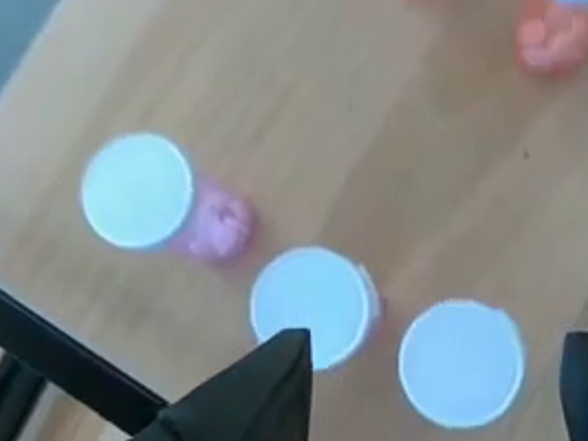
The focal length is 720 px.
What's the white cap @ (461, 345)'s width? 2.6 centimetres
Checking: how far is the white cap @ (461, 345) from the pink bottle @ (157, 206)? 7.3 centimetres
